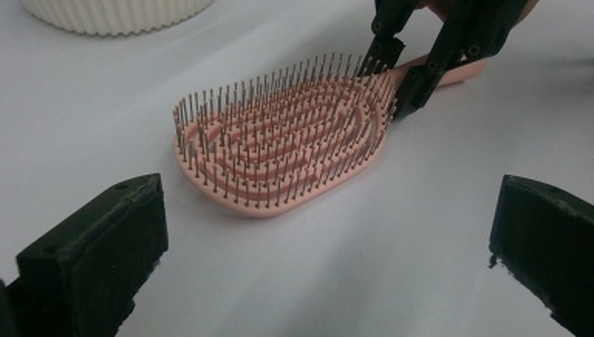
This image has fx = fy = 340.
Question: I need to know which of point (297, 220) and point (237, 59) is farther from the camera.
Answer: Point (237, 59).

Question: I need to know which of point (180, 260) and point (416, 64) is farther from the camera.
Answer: Point (416, 64).

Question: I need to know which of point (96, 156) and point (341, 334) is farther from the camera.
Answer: Point (96, 156).

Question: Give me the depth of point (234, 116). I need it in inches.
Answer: 7.4 inches.

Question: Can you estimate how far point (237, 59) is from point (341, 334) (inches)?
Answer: 7.2 inches.

